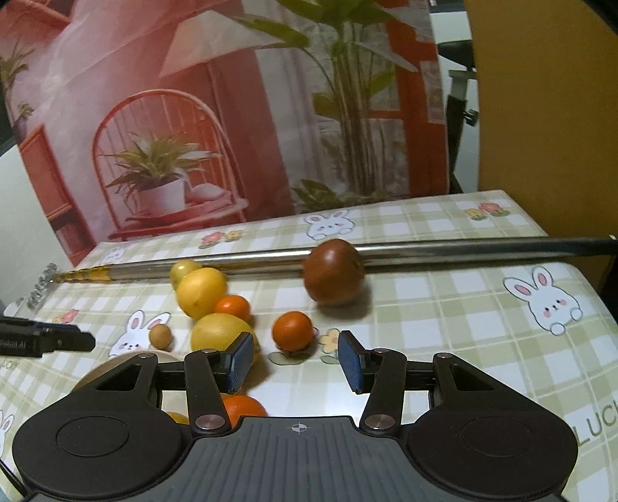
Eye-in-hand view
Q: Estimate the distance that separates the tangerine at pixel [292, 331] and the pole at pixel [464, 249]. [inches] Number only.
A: 8.1
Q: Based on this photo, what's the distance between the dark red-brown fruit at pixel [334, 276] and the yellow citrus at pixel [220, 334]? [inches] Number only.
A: 4.4
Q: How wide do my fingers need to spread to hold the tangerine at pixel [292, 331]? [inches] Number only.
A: 1.5
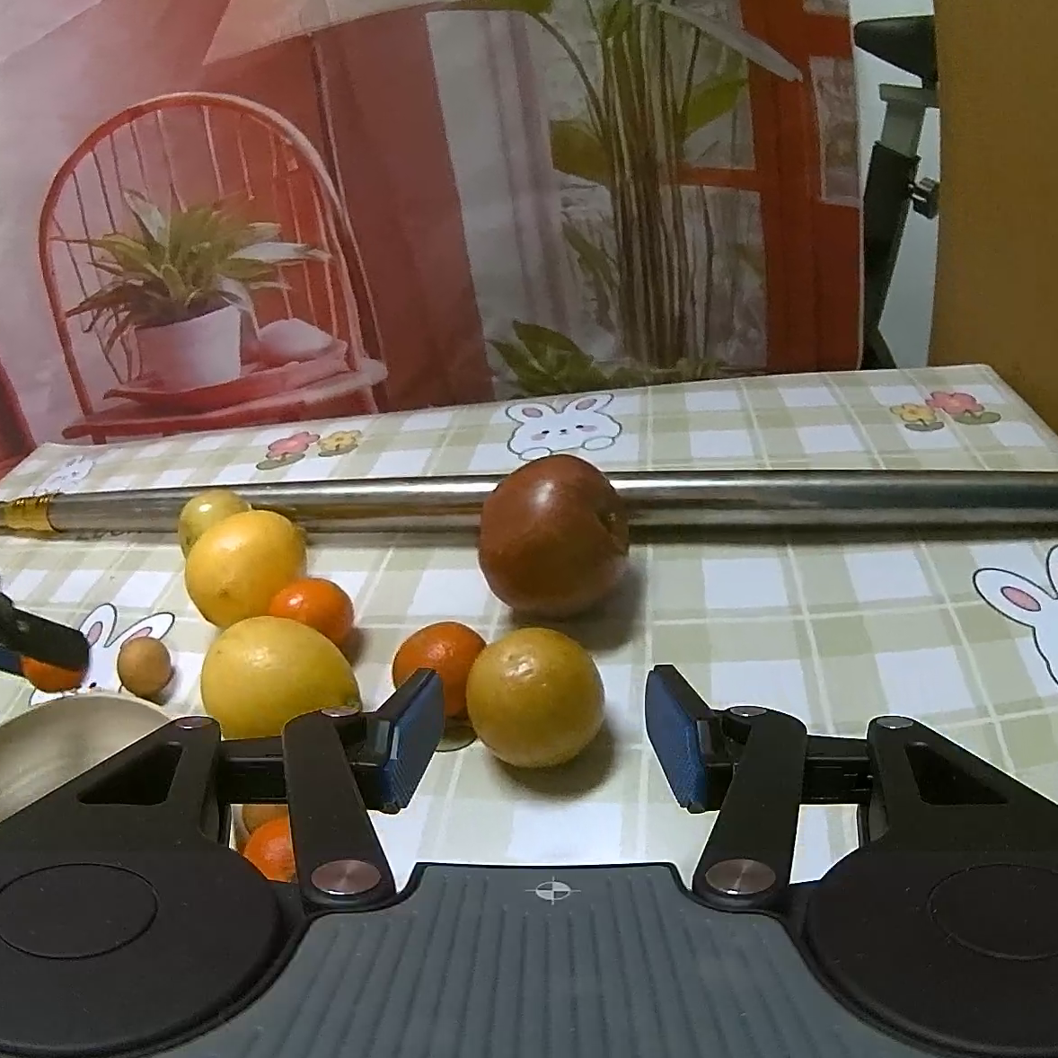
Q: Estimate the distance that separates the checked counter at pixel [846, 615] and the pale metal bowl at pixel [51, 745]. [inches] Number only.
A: 13.7
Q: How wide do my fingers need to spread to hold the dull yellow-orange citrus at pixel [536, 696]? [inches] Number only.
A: 1.8
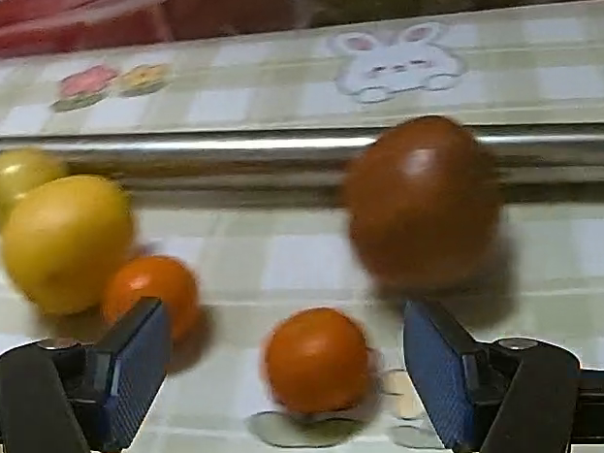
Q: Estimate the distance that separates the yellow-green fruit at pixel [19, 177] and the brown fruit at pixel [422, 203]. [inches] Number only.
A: 7.2
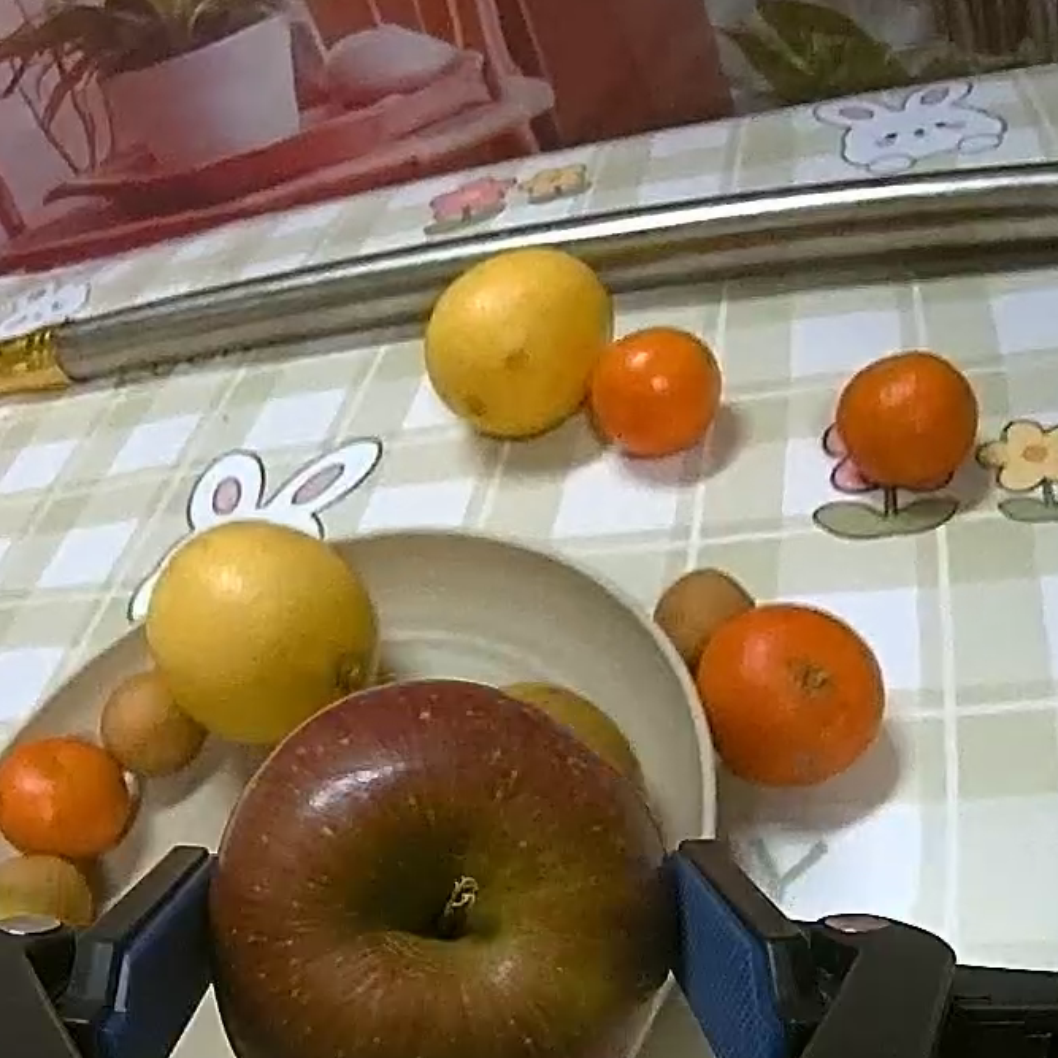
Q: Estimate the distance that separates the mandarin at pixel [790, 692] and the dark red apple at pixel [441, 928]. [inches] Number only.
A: 4.8
